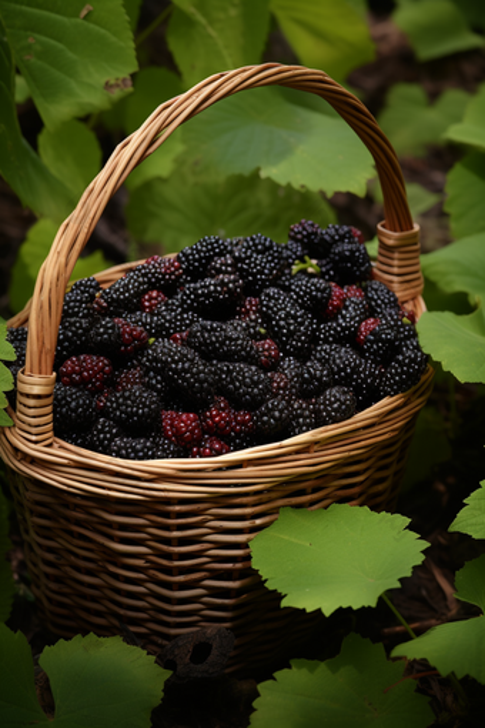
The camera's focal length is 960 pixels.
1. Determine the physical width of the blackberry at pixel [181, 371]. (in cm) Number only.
2
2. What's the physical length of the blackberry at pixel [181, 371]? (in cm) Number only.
3
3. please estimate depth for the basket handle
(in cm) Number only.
39
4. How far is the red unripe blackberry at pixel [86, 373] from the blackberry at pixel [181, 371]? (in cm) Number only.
5
